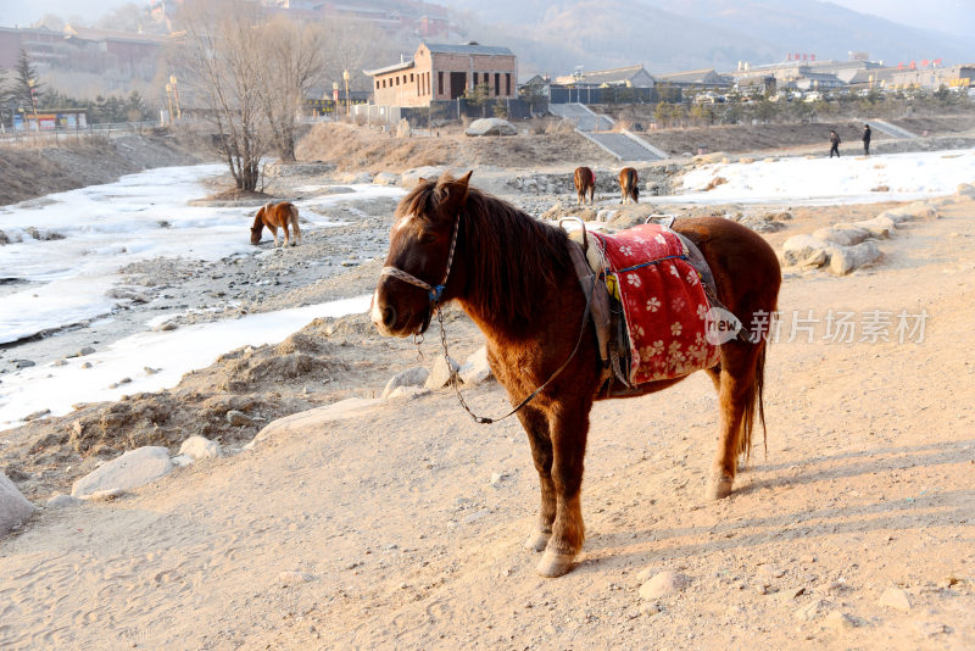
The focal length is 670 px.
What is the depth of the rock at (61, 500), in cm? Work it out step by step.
Edge pixels: (46, 503), (80, 501)
True size ≈ 26.5 cm
Size in the image = √((80 - 46)² + (503 - 501)²) = 34 px
Distance = focal length × true size / size in the image = 670 × 26.5 / 34 = 522.2 cm
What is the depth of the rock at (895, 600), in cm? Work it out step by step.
Edge pixels: (879, 597), (911, 606)
True size ≈ 12.1 cm
Size in the image = √((911 - 879)² + (606 - 597)²) = 33 px
Distance = focal length × true size / size in the image = 670 × 12.1 / 33 = 245.7 cm
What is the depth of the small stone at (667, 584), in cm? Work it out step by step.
Edge pixels: (639, 596), (687, 576)
True size ≈ 23.2 cm
Size in the image = √((687 - 639)² + (596 - 576)²) = 52 px
Distance = focal length × true size / size in the image = 670 × 23.2 / 52 = 298.9 cm
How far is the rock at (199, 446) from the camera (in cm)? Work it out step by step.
Edge pixels: (182, 442), (218, 455)
True size ≈ 33.6 cm
Size in the image = √((218 - 182)² + (455 - 442)²) = 38 px
Distance = focal length × true size / size in the image = 670 × 33.6 / 38 = 592.4 cm
